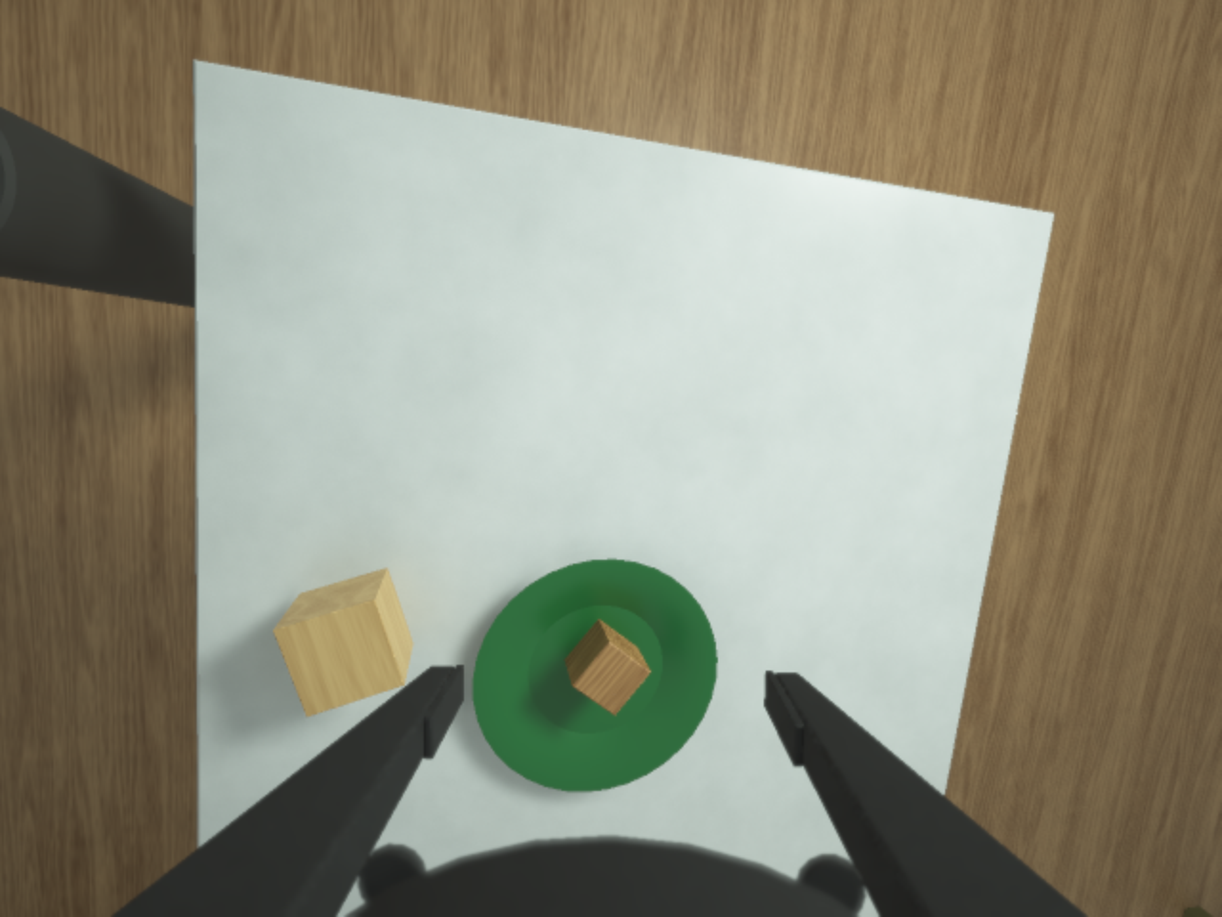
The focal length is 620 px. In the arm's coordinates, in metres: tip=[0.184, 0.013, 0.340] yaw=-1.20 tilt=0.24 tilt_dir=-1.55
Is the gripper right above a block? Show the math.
Block: at (346, 642)
Where the gripper would land: (521, 464)
Offset right in the picture ≈ -0.099 m
Offset up in the picture ≈ -0.086 m
Picture right, in the arm's axes = (cos(yaw), sin(yaw)) = (cos(-1.20), sin(-1.20)) = (0.362, -0.932)
Picture up, in the arm's axes = (-sin(yaw), cos(yaw)) = (0.932, 0.362)
Move = offset right × picture right + offset up × picture up = -0.099 × (0.362, -0.932) + (-0.086) × (0.932, 0.362) = (-0.116, 0.061) m
Target = tip + move = (0.184, 0.013) + (-0.116, 0.061) = (0.068, 0.074) m
Distance to move = √((-0.116)² + 0.061²) = 0.131 m
Lined up (within 0.02 m)? 0.131 ≥ 0.02, so no
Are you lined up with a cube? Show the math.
Cube: at (606, 667)
Where the gripper would land: (521, 464)
Offset right in the picture ≈ 0.048 m
Offset up in the picture ≈ -0.123 m
Picture right, in the arm's axes = (cos(yaw), sin(yaw)) = (cos(-1.20), sin(-1.20)) = (0.362, -0.932)
Picture up, in the arm's axes = (-sin(yaw), cos(yaw)) = (0.932, 0.362)
Move = offset right × picture right + offset up × picture up = 0.048 × (0.362, -0.932) + (-0.123) × (0.932, 0.362) = (-0.097, -0.089) m
Target = tip + move = (0.184, 0.013) + (-0.097, -0.089) = (0.087, -0.076) m
Distance to move = √((-0.097)² + (-0.089)²) = 0.132 m
Lined up (within 0.02 m)? 0.132 ≥ 0.02, so no
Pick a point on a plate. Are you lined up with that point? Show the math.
Plate: at (560, 717)
Where the gripper would land: (521, 464)
Offset right in the picture ≈ 0.024 m
Offset up in the picture ≈ -0.176 m
Picture right, in the arm's axes = (cos(yaw), sin(yaw)) = (cos(-1.20), sin(-1.20)) = (0.362, -0.932)
Picture up, in the arm's axes = (-sin(yaw), cos(yaw)) = (0.932, 0.362)
Move = offset right × picture right + offset up × picture up = 0.024 × (0.362, -0.932) + (-0.176) × (0.932, 0.362) = (-0.155, -0.086) m
Target = tip + move = (0.184, 0.013) + (-0.155, -0.086) = (0.029, -0.073) m
Distance to move = √((-0.155)² + (-0.086)²) = 0.177 m
Lined up (within 0.02 m)? 0.177 ≥ 0.02, so no
